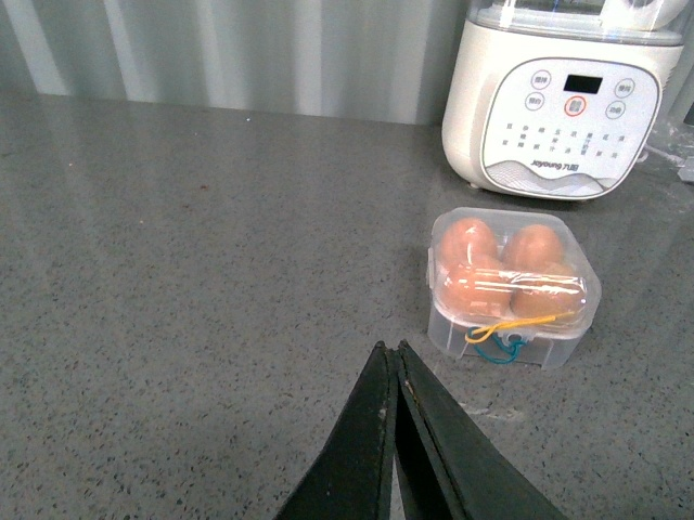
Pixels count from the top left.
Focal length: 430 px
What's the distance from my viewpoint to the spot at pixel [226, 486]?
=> Around 20.8 centimetres.
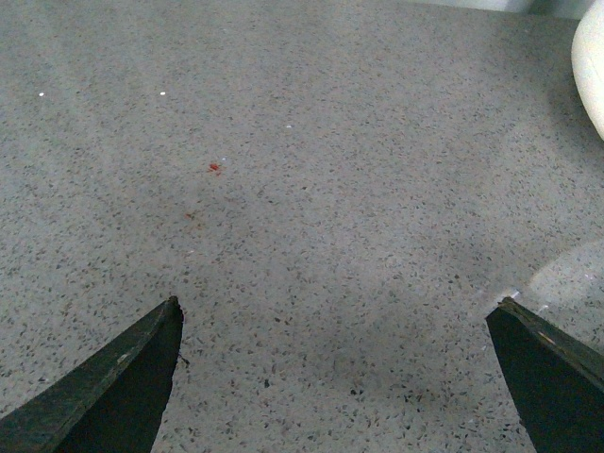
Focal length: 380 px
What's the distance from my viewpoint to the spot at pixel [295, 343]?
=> Around 20.1 centimetres.
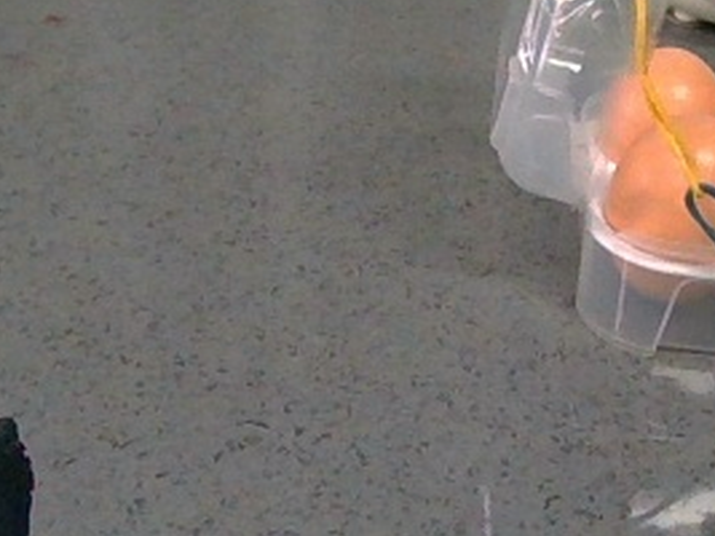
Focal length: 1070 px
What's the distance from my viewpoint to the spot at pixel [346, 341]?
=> Around 31.0 centimetres.
